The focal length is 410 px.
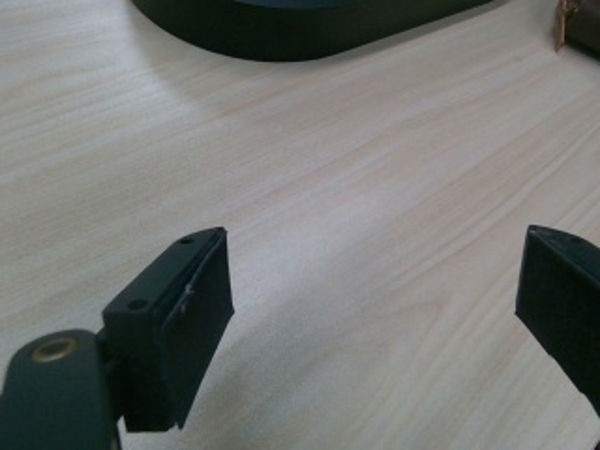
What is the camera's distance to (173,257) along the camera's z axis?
85 mm

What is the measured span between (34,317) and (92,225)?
0.035m

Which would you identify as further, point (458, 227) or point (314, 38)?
point (314, 38)

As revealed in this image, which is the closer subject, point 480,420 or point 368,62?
point 480,420

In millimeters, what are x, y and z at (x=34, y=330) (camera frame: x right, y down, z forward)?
(-80, 32, 131)

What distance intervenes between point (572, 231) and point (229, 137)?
16.3cm

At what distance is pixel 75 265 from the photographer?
0.467 ft

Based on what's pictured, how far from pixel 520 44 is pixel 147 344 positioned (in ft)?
0.944

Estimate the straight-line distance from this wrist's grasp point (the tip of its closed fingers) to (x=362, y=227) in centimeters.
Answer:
5.4

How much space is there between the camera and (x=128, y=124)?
0.174 metres

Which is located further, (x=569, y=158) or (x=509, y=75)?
(x=509, y=75)

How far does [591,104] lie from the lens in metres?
0.233

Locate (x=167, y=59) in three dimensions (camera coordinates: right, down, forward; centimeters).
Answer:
(-6.2, -7.8, 19.7)

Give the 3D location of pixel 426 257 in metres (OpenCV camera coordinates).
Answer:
(0.052, 0.013, 0.162)

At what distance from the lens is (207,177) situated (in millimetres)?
167

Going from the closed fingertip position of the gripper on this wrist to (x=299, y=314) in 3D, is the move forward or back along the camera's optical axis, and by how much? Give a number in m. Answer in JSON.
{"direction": "forward", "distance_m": 0.032}

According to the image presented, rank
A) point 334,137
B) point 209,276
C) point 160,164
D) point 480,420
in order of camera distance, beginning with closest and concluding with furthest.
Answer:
point 209,276 → point 480,420 → point 160,164 → point 334,137

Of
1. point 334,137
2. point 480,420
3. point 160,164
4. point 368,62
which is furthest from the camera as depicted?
point 368,62

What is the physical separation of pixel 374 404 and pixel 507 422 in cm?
4.8

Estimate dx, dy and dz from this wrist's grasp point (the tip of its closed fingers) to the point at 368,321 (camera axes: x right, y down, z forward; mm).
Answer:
(5, 27, 34)

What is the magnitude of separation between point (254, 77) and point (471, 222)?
123 mm

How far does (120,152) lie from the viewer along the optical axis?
0.549ft

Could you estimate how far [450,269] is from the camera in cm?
16.1

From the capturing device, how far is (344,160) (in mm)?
182

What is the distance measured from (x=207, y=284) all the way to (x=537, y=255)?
0.072 metres

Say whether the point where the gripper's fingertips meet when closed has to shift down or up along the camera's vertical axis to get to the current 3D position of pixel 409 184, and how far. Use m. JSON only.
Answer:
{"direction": "up", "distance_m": 0.026}

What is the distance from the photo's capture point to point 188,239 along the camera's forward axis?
9.4 cm
